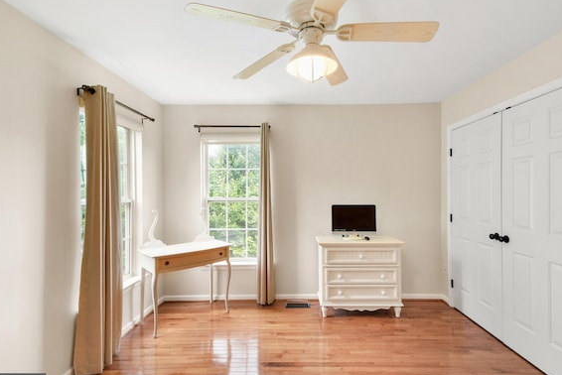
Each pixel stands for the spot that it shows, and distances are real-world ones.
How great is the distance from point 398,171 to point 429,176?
401 mm

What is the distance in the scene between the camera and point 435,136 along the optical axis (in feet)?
12.8

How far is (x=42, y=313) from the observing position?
2142mm

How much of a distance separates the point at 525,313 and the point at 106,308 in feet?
11.1

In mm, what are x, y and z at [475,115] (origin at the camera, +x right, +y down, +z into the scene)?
(2027, -750, 3105)

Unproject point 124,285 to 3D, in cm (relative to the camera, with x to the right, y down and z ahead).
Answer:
(-156, 98, 316)

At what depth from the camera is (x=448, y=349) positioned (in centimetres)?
267

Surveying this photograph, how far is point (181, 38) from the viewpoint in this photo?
2.27 m

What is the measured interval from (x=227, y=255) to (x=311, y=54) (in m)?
2.59

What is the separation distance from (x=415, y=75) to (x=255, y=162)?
216cm

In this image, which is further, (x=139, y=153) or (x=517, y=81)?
(x=139, y=153)

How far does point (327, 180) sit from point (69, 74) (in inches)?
112

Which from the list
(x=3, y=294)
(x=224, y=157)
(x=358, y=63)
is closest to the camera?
(x=3, y=294)

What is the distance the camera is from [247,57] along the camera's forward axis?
254 cm

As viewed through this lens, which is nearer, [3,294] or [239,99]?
[3,294]

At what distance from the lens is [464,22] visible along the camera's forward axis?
77.7 inches

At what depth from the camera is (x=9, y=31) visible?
1.92 meters

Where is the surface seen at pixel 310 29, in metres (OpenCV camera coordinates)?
(0.15, -0.80, 1.54)

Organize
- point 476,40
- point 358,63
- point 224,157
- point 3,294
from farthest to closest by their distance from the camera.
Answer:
point 224,157 > point 358,63 > point 476,40 > point 3,294

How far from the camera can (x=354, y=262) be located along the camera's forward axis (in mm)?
3421

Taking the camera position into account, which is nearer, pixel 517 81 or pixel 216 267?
pixel 517 81

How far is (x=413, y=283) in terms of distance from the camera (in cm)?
392

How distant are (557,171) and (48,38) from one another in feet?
12.3
